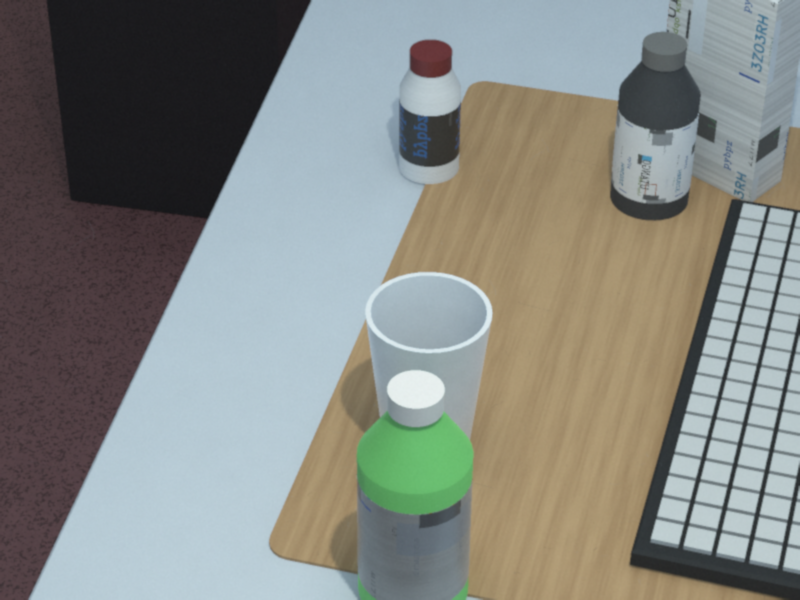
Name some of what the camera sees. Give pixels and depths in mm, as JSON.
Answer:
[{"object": "cup", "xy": [431, 325], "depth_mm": 1216}]

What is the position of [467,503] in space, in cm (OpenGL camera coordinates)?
(3.6, -11.0, -108.7)

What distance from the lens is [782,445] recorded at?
1.216m

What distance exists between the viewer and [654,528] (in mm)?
1161

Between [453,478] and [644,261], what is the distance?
369 mm

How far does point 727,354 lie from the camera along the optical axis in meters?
1.281

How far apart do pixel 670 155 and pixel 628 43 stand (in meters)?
0.245

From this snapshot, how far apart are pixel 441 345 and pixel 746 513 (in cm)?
20.7

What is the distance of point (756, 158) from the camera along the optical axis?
1.409 meters

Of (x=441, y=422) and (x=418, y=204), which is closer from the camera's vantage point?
(x=441, y=422)

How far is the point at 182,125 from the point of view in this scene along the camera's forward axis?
98.63 inches

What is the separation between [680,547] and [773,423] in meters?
0.122

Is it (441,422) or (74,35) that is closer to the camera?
(441,422)

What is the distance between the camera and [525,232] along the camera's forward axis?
1408 millimetres

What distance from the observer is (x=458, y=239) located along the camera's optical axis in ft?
4.597

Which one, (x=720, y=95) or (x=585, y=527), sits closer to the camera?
(x=585, y=527)

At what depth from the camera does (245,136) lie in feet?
8.188

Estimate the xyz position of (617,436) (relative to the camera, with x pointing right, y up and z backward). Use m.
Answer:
(0.135, -0.085, -1.246)
